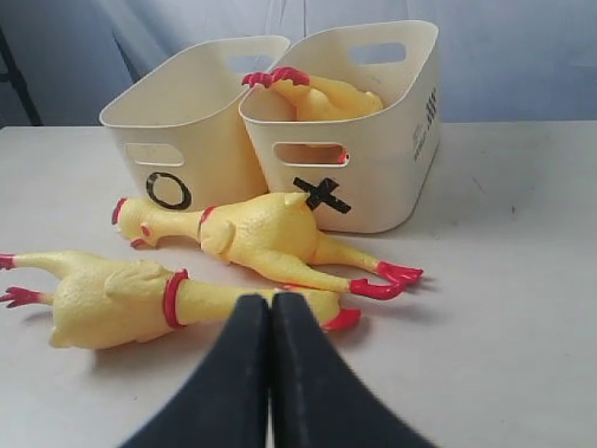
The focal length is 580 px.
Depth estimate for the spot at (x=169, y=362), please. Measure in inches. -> 21.0
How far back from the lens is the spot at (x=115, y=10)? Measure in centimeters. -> 111.4
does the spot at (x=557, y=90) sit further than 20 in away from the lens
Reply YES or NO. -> YES
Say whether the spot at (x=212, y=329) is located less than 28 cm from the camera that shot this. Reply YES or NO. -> NO
